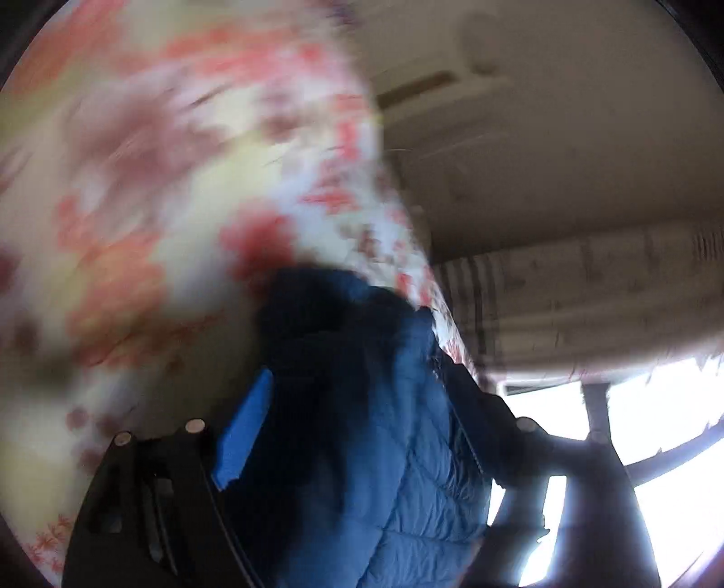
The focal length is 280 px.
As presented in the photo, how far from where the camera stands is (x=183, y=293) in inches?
4.05

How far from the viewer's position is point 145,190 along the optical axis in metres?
0.074

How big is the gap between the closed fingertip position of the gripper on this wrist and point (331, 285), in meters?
0.075

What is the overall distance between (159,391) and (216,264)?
65 millimetres

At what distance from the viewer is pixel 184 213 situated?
0.309 feet

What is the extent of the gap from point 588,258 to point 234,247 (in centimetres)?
123.5

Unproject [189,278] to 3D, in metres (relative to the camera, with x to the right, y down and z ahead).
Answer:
(-0.074, -0.008, 0.104)

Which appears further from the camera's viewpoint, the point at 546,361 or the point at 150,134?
the point at 546,361

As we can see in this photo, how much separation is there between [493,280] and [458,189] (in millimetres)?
415

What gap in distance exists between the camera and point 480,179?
1.020 meters

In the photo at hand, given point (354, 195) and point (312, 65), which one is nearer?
point (312, 65)

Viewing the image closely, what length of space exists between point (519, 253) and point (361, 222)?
942 mm

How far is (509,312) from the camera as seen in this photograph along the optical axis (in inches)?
37.09

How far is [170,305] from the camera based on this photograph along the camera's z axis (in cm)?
9.6

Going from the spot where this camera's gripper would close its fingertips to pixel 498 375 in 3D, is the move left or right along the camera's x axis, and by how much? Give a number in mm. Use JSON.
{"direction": "right", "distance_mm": 422}

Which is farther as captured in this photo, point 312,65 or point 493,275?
point 493,275

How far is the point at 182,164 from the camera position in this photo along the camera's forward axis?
8.8 centimetres

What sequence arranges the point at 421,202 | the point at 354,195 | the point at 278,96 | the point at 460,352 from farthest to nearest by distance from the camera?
the point at 421,202, the point at 460,352, the point at 354,195, the point at 278,96

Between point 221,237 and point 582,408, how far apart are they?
142.0 centimetres

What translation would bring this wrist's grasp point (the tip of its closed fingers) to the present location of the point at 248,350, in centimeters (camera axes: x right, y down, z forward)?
(-6.2, -0.6, 1.3)

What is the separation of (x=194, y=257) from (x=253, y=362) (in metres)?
0.068

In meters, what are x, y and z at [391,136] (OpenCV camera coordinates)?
(0.122, -0.634, 0.962)

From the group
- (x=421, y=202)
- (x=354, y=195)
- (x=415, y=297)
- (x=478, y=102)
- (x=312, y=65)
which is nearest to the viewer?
(x=312, y=65)

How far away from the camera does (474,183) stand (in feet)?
3.408

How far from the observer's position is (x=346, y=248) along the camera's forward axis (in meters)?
0.266

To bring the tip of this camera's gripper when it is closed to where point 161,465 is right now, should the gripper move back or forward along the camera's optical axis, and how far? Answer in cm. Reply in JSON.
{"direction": "back", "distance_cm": 7.4}

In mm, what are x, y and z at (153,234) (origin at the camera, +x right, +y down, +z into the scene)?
(-78, -24, 81)
